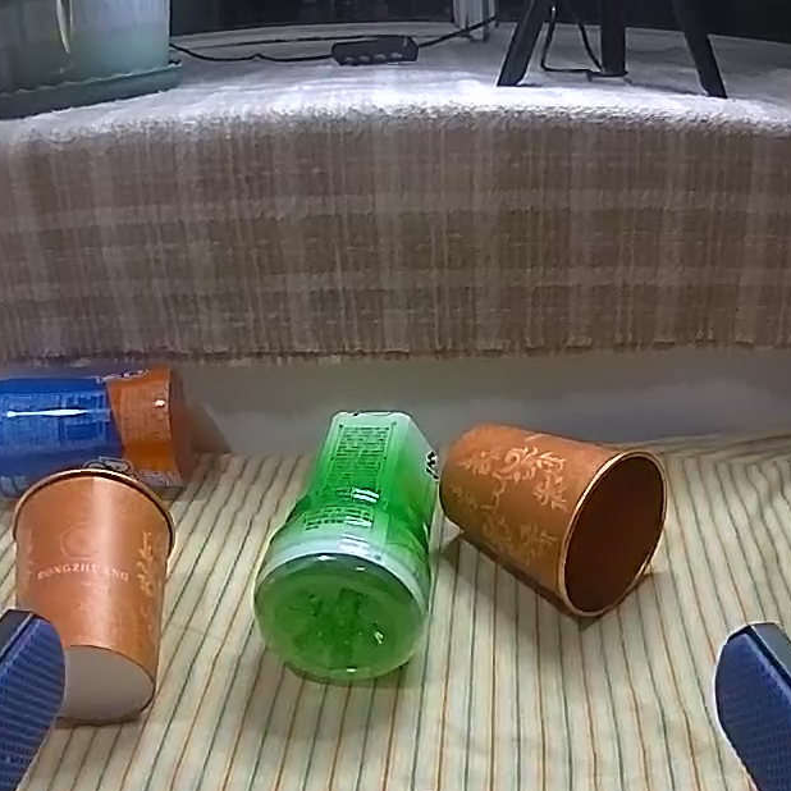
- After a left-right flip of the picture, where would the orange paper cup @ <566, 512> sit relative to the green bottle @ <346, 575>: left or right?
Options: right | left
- left
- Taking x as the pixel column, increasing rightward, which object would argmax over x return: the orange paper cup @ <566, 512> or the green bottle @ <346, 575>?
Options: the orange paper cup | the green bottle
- the orange paper cup
